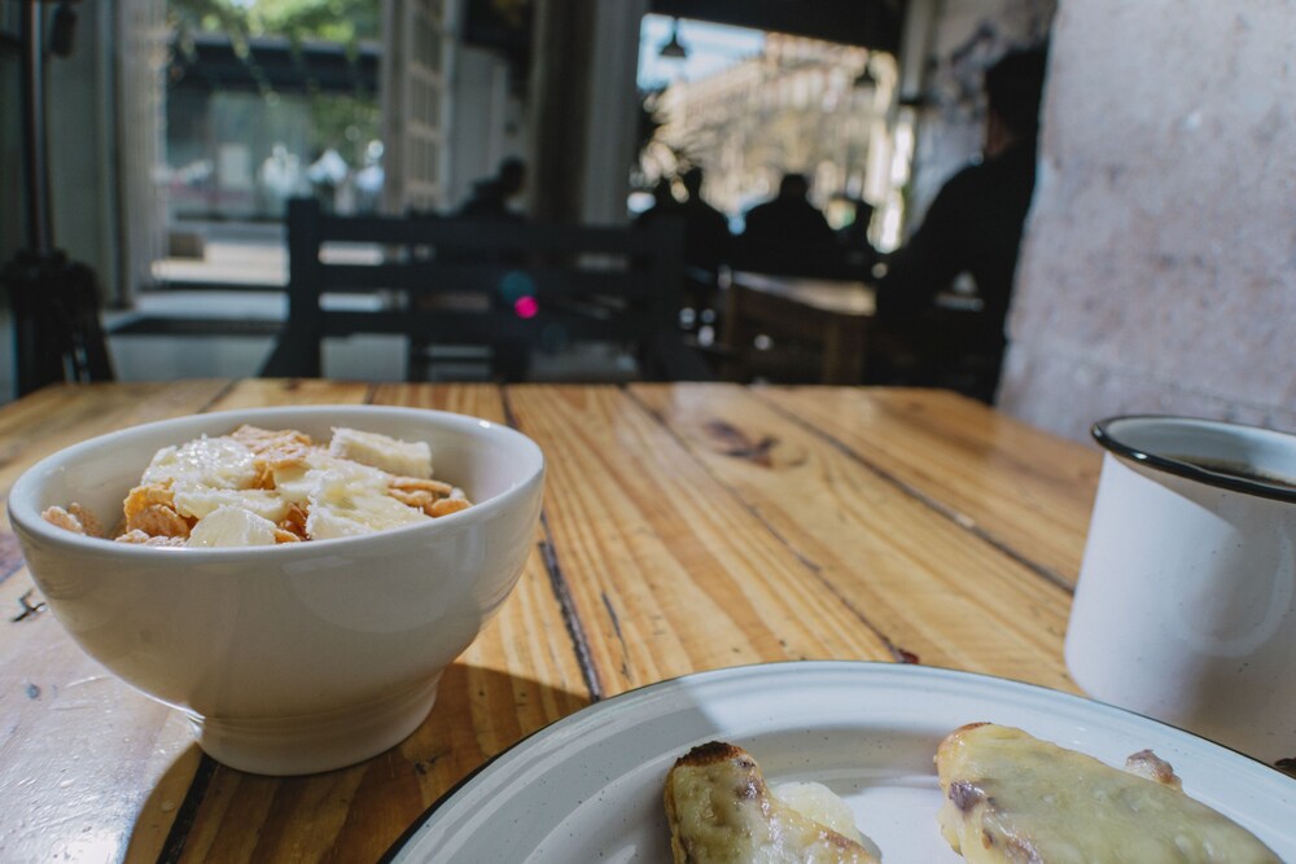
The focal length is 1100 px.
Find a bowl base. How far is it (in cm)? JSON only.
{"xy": [318, 735], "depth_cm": 29.4}
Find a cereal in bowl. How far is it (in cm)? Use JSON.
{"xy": [275, 488], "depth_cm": 31.2}
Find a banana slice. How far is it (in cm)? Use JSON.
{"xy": [354, 508], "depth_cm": 29.6}
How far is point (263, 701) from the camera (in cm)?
27.4
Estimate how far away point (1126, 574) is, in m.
0.342
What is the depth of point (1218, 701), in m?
0.327
